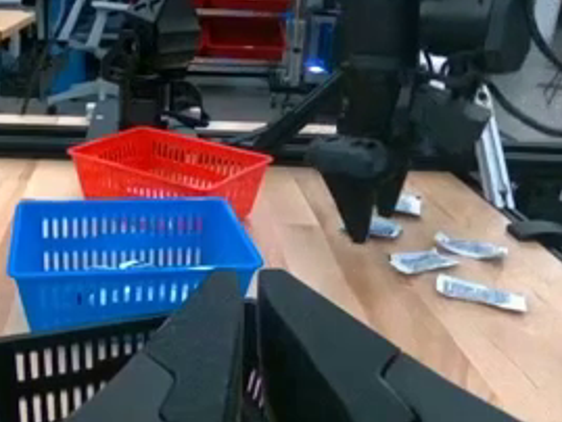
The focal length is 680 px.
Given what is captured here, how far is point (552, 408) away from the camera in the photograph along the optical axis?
0.413 meters

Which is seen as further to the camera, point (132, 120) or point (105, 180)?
point (132, 120)

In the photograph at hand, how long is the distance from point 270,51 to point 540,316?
4.791 meters

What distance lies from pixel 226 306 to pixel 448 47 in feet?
1.512

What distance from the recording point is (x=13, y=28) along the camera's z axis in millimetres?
2155

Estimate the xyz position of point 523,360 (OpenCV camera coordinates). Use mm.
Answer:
(152, 95, 457)

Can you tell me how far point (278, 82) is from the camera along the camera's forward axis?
16.436ft

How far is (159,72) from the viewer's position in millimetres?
721

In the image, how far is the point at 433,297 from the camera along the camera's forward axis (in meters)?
0.526

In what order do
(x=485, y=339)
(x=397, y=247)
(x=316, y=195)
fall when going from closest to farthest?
(x=485, y=339)
(x=397, y=247)
(x=316, y=195)

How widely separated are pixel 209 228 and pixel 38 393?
0.201m

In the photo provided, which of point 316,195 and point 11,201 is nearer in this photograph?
point 11,201

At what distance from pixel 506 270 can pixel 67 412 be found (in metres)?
0.386

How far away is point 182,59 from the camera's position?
723mm

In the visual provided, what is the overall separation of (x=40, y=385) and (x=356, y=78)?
0.347 meters

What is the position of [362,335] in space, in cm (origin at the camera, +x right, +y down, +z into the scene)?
(0.9, 1.5, 8.2)

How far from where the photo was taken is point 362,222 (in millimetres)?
574

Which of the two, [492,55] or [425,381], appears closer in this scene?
[425,381]

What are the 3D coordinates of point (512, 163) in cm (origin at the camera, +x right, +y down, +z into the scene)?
(27.2, -5.7, 84.7)

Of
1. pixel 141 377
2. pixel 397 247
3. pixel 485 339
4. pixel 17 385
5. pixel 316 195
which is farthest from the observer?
pixel 316 195

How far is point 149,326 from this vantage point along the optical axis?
1.163ft

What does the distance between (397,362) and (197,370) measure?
0.071 feet

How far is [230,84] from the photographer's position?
16.439 ft
